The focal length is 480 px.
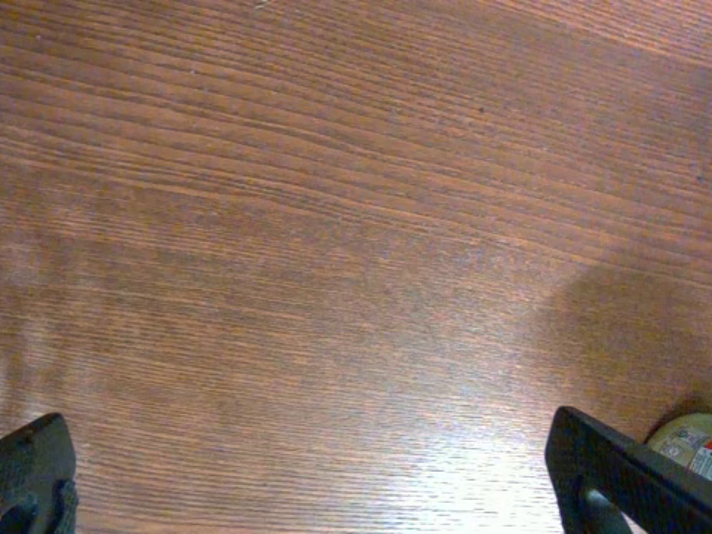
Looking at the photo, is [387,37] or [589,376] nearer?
[387,37]

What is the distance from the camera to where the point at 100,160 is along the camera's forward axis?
0.18 meters

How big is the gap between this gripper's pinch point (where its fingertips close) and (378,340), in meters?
0.12

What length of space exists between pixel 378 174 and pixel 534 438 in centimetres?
14.9

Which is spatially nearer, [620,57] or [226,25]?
[226,25]

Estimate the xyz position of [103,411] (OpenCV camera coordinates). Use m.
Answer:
(-0.104, 0.059, 0.188)

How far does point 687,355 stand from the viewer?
0.847 ft

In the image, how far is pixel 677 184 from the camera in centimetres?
24.6

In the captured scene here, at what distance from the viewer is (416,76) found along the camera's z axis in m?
0.21

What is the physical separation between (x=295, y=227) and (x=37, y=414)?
128 millimetres

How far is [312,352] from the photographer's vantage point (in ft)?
0.68

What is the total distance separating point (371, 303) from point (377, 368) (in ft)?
0.10

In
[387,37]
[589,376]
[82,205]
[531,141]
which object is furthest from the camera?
[589,376]

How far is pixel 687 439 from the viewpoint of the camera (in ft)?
0.81

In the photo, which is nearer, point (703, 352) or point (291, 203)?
point (291, 203)

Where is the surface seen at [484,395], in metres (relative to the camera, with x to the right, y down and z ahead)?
(0.060, 0.060, 0.231)

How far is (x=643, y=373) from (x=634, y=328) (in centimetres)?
2.4

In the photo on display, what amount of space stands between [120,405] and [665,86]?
28.5 cm

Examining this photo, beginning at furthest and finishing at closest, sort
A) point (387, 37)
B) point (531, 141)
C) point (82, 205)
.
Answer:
point (531, 141) → point (387, 37) → point (82, 205)

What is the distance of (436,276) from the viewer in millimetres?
219

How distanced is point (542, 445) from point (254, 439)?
14.0 cm

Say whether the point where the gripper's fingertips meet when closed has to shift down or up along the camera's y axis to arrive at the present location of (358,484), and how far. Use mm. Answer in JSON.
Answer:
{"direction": "down", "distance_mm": 65}

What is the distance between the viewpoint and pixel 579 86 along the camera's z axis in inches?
8.96

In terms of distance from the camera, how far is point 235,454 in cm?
20.4

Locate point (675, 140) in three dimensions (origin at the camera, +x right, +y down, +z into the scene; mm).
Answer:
(153, -61, 243)

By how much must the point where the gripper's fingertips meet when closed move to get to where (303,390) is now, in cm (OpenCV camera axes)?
(-1.4, 2.0, 11.4)

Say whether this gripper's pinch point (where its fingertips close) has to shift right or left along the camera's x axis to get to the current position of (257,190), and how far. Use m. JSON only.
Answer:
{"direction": "left", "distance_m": 0.032}
